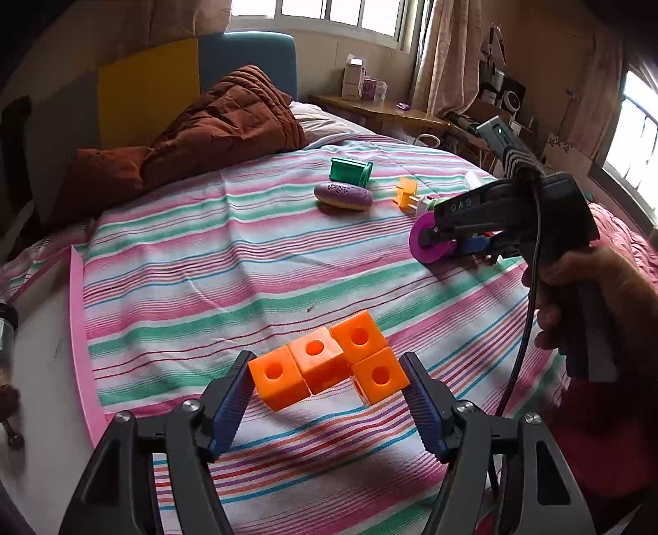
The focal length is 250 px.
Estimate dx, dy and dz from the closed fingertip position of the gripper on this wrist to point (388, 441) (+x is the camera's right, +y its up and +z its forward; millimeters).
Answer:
(38, -60, 2)

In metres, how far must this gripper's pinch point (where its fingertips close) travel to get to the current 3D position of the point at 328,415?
0.045

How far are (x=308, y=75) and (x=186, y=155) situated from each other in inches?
43.18

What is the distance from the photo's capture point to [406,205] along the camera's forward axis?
0.327 metres

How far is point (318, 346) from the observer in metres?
0.106

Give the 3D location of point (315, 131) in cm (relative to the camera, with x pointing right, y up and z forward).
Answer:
(-2.7, 36.2, 50.8)

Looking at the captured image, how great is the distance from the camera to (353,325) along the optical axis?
0.106 meters

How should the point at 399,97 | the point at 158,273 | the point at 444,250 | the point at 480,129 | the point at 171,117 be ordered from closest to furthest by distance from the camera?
the point at 480,129 < the point at 158,273 < the point at 444,250 < the point at 171,117 < the point at 399,97

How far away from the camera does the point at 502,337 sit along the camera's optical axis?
196 millimetres

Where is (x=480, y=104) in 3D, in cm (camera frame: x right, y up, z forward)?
(123.9, 147.8, 134.9)

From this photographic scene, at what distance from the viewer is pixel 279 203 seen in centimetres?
30.0

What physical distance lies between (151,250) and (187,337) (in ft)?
0.417

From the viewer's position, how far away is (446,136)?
1377mm

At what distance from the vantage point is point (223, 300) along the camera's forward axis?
19.7cm

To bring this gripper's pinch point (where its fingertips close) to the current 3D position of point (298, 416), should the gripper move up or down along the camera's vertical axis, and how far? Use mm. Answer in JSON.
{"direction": "down", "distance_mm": 44}

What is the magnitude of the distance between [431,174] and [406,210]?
190mm

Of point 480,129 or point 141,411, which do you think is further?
point 480,129

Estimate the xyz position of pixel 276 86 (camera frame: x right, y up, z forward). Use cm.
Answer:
(-18.7, 75.6, 71.6)

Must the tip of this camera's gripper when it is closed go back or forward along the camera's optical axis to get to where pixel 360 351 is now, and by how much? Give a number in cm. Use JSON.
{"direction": "back", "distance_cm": 2.8}

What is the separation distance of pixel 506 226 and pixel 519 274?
0.595ft

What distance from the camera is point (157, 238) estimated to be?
23.8cm

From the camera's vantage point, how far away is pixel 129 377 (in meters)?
0.133

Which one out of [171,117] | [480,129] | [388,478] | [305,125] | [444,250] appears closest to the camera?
[388,478]

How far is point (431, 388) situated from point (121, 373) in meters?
0.202

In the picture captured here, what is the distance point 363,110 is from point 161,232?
2.873 ft

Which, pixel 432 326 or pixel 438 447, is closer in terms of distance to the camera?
pixel 438 447

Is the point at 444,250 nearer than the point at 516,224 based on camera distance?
No
